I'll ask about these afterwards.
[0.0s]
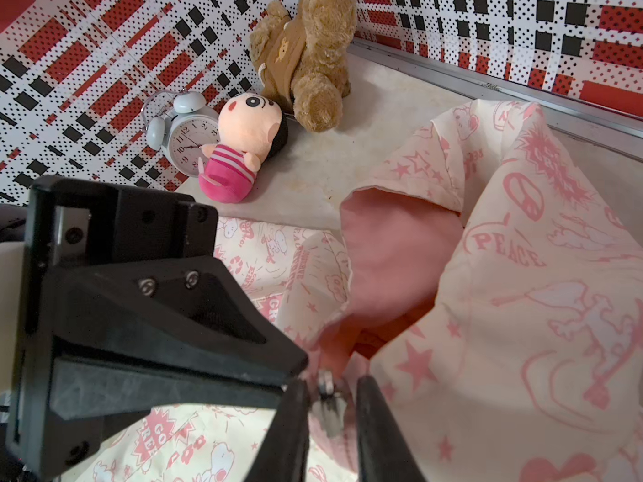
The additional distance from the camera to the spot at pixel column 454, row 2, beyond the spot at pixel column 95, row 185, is 26.9 centimeters.
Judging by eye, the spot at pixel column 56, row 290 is 10.6 centimeters from the camera.
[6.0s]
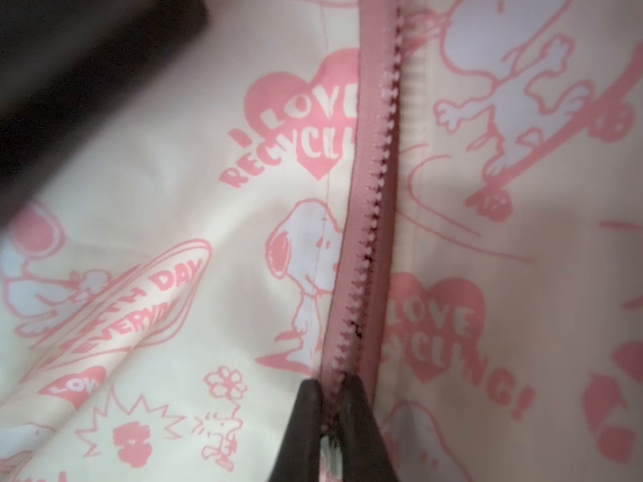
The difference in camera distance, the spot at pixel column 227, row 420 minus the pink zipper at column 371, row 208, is 2.7 centimeters.
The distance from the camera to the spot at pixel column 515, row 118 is 8.2 centimeters.
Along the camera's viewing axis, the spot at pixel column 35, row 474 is 12.5 centimeters out.
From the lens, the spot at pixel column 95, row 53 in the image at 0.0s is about 50.1 centimeters away.
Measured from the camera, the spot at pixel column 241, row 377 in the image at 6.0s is 12.2 centimeters away.
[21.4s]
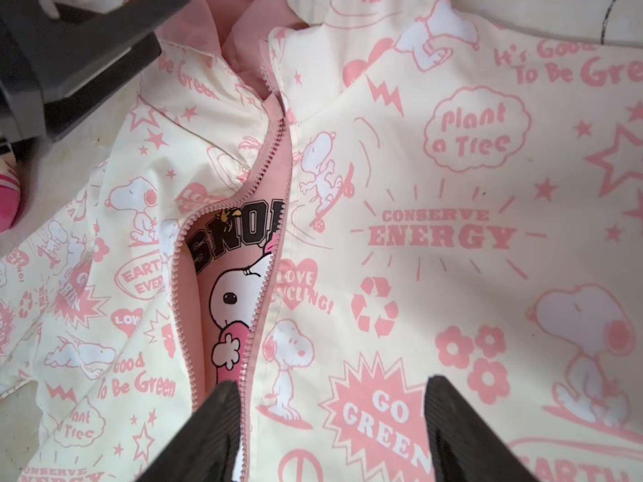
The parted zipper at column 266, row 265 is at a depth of 21.0 centimeters.
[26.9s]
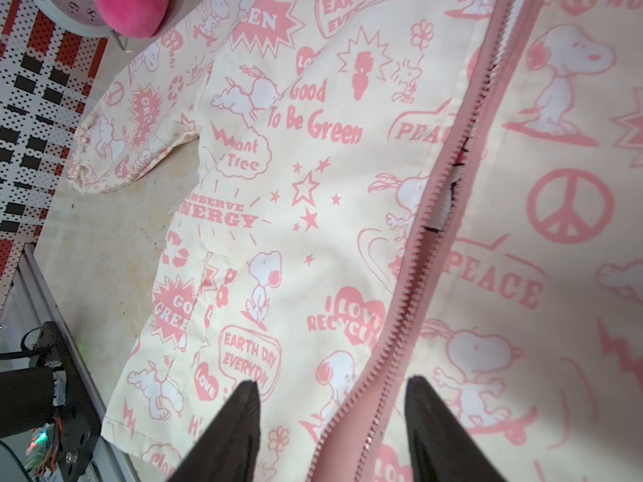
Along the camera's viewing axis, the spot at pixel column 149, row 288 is 32.1 centimeters out.
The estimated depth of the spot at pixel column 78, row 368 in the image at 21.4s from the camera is 26.4 centimeters.
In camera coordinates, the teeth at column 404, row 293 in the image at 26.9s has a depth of 16.2 centimeters.
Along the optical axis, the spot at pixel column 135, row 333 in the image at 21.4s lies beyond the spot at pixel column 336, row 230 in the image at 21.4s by 6.2 centimeters.
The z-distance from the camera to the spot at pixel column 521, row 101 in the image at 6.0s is 8.0 centimeters.
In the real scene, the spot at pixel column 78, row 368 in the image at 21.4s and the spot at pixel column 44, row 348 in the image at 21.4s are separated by 4.0 centimeters, point to point.
